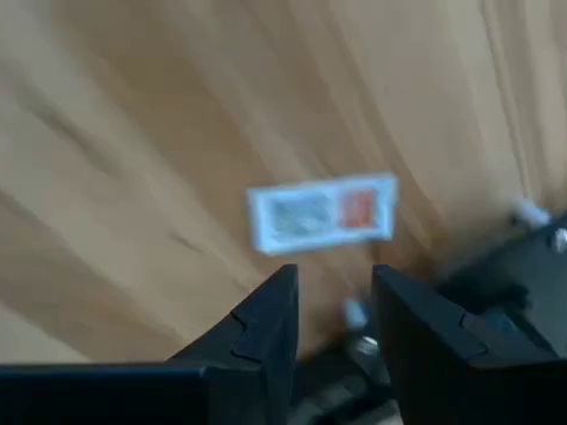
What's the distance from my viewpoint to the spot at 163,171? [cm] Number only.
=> 17.1
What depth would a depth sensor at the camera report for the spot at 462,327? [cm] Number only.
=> 6.6
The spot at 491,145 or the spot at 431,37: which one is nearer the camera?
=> spot at 431,37
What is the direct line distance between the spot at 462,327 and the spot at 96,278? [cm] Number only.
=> 18.0
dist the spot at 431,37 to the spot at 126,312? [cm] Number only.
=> 20.1
